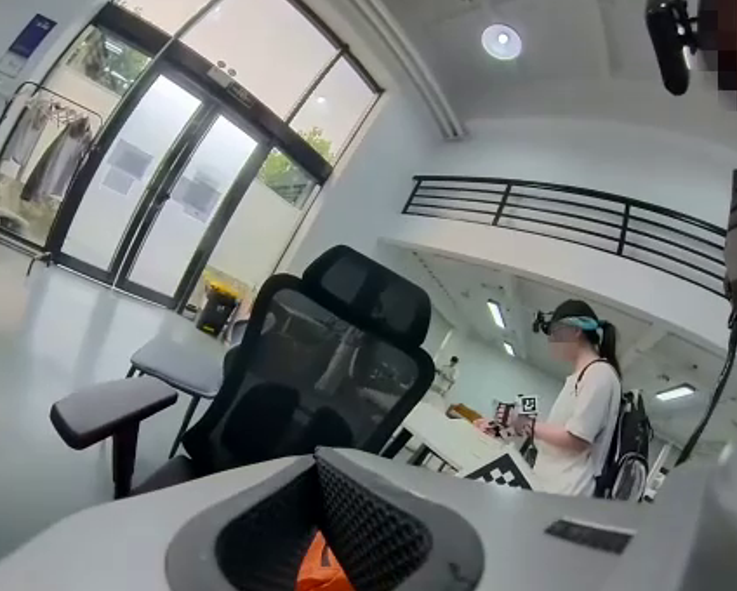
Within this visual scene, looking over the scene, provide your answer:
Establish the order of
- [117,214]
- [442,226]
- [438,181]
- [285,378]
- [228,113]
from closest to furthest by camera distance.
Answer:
[285,378] → [117,214] → [228,113] → [442,226] → [438,181]

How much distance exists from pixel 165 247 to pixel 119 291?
2.470 ft

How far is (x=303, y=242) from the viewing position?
11.190 ft

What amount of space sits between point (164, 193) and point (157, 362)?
7.957ft

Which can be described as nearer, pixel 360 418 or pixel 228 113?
pixel 360 418

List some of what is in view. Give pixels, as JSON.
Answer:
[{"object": "person", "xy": [583, 414]}]

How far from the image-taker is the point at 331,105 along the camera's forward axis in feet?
11.219

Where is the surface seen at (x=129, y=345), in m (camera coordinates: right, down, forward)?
(-1.853, 0.359, 1.516)

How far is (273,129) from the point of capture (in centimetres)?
290.1

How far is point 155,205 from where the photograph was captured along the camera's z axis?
2257 millimetres

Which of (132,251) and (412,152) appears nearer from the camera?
(132,251)

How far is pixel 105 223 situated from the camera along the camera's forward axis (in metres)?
1.912

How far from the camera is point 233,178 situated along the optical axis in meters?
2.804

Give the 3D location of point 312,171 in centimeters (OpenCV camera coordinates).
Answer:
(-74.1, -175.0, 345.3)

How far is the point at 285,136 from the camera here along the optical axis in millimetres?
3039

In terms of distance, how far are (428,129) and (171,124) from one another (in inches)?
159.37

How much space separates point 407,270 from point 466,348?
3924 mm

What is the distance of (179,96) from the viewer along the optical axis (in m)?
2.074
